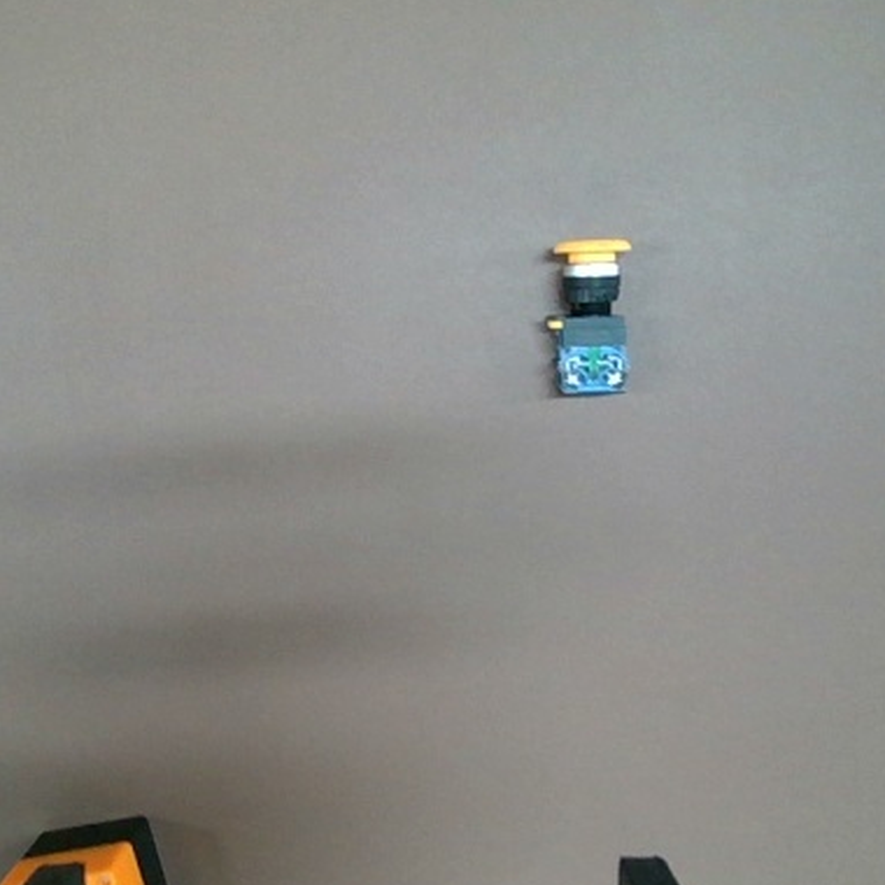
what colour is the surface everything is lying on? grey
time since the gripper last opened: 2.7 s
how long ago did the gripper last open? 2.7 s
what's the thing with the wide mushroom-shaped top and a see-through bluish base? a push button switch
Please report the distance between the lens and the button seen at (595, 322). 461 millimeters
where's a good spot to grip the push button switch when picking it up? around its body, not the cap
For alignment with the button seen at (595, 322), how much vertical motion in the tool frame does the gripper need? 140 millimeters up
